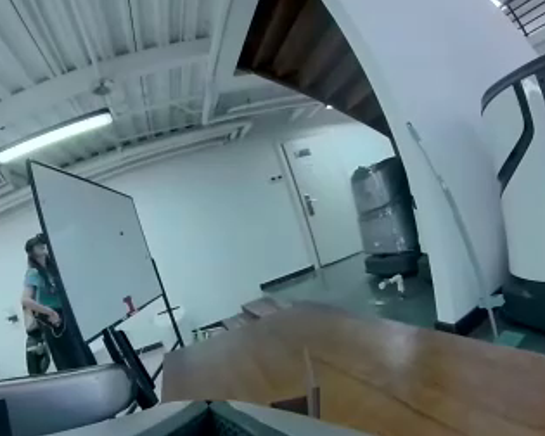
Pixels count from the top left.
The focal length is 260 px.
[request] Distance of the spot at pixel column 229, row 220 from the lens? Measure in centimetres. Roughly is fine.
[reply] 349 centimetres
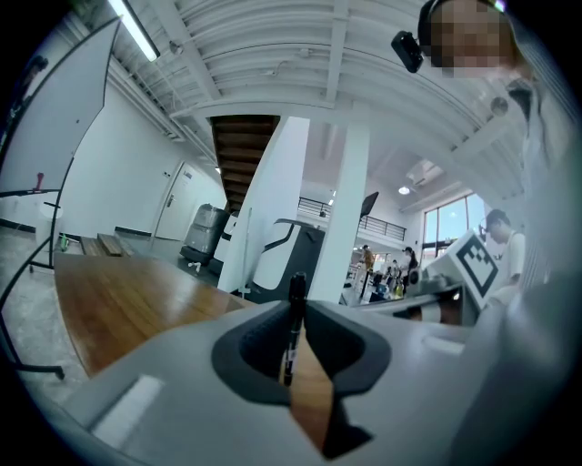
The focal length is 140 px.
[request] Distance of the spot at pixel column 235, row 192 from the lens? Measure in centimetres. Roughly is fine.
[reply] 281 centimetres
